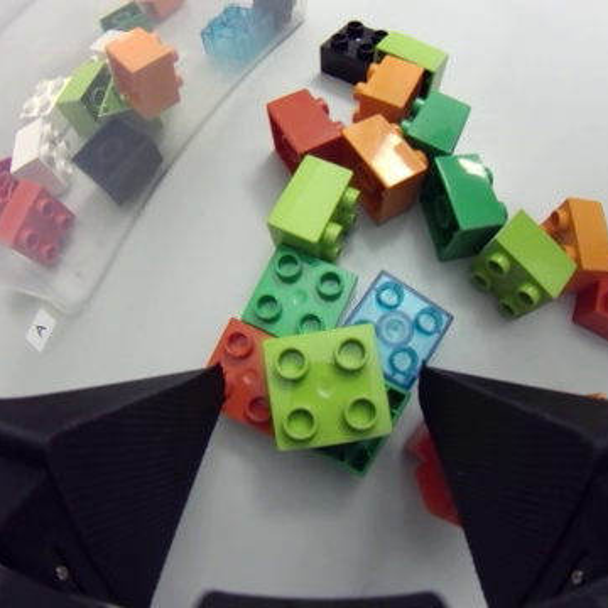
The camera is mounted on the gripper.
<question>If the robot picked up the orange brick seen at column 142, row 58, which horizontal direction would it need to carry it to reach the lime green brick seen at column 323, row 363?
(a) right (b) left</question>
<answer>a</answer>
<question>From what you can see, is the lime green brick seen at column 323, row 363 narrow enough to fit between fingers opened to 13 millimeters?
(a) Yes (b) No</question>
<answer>b</answer>
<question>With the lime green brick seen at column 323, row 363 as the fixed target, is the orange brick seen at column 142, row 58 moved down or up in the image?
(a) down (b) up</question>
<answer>a</answer>
